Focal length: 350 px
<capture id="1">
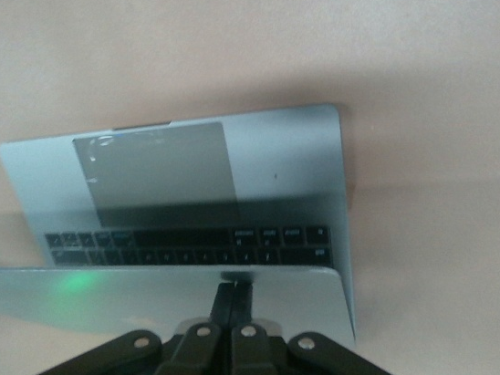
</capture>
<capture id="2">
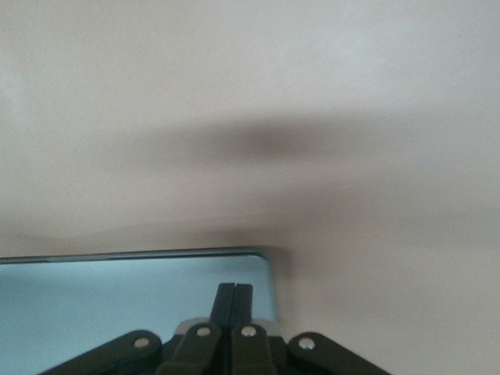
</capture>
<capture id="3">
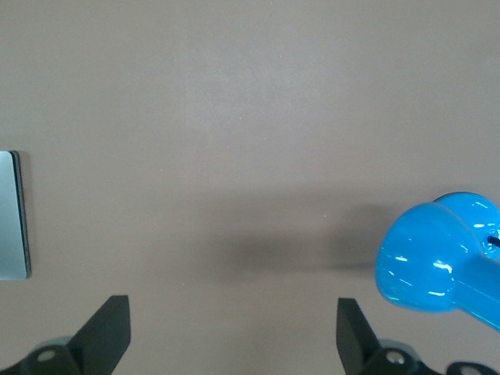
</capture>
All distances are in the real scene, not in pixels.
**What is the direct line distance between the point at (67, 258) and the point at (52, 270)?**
about 0.033 metres

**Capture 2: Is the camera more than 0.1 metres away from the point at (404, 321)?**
yes

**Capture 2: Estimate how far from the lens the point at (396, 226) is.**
about 0.242 metres

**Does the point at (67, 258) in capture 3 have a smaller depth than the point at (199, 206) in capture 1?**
no

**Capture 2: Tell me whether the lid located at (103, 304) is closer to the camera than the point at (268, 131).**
no

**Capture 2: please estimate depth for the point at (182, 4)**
about 0.229 metres

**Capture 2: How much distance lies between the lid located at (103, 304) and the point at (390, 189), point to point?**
about 0.237 metres

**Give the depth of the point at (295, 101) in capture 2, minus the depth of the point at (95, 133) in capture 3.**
-0.323 metres

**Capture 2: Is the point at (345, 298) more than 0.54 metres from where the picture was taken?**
no

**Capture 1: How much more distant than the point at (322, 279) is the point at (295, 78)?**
about 0.089 metres

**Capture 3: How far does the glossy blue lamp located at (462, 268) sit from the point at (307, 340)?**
about 0.353 metres

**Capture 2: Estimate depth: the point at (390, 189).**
about 0.236 metres

